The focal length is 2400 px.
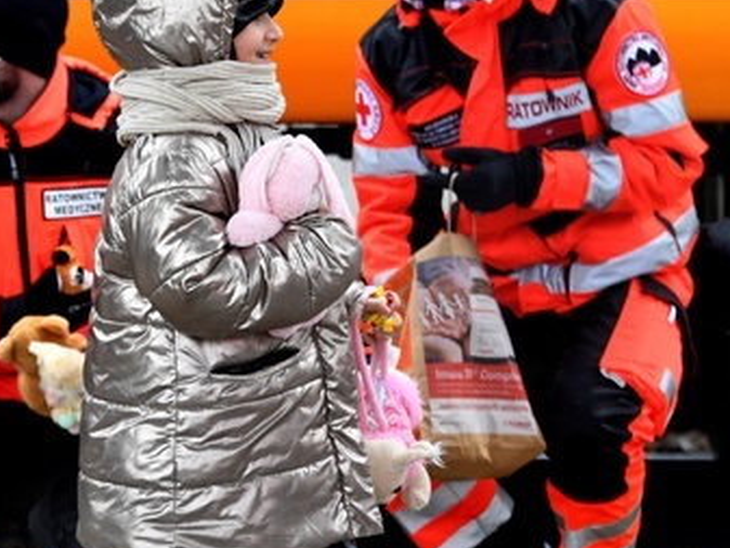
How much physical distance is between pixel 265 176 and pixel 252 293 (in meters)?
0.17

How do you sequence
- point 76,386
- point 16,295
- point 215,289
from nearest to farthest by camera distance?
point 215,289 → point 76,386 → point 16,295

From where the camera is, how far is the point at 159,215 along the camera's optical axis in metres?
3.37

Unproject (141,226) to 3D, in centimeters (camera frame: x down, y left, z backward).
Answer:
(-7, 31, -339)

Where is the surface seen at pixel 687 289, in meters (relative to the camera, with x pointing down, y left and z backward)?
(0.03, -0.62, -4.60)

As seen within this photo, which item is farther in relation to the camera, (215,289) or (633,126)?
(633,126)

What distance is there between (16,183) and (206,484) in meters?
1.45

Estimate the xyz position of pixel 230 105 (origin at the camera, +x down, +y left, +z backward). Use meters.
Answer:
(-0.24, 0.19, -3.45)

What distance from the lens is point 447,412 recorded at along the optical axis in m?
4.45

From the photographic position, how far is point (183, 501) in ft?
11.2

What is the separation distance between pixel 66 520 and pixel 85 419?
1.24 m

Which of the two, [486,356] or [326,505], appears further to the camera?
[486,356]

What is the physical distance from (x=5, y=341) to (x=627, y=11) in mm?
1267

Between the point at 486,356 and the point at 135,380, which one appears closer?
the point at 135,380

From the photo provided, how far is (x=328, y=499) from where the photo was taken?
3.48 meters

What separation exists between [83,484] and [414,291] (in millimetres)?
1092

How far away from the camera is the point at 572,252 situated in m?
4.54

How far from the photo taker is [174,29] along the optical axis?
3428 millimetres

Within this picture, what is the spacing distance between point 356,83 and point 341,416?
4.29 ft

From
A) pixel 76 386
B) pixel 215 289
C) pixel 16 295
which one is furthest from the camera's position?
pixel 16 295

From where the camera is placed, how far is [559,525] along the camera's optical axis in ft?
14.7

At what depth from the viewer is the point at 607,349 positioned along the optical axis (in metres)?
4.45

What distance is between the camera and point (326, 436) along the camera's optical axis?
349 cm
